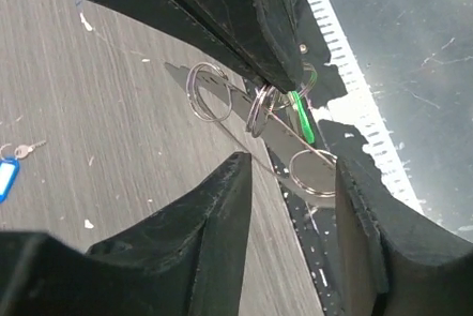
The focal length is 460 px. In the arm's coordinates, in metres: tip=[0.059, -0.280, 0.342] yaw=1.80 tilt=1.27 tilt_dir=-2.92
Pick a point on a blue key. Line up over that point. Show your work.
Blue key: pixel (0, 179)
Where the gripper would land: (288, 252)
Offset right in the image: about -0.291 m
Offset up in the image: about 0.069 m
Image right, in the arm's axes = (cos(yaw), sin(yaw)) = (cos(1.80), sin(1.80)) = (-0.227, 0.974)
Image up, in the arm's axes = (-sin(yaw), cos(yaw)) = (-0.974, -0.227)
Move = offset right * image right + offset up * image up = -0.291 * (-0.227, 0.974) + 0.069 * (-0.974, -0.227) = (-0.001, -0.299) m
New position = tip + move = (0.059, -0.280) + (-0.001, -0.299) = (0.058, -0.579) m
Distance to move = sqrt((-0.001)^2 + (-0.299)^2) = 0.299 m
Lined up before the move (within 0.02 m)? 0.299 >= 0.02, so no
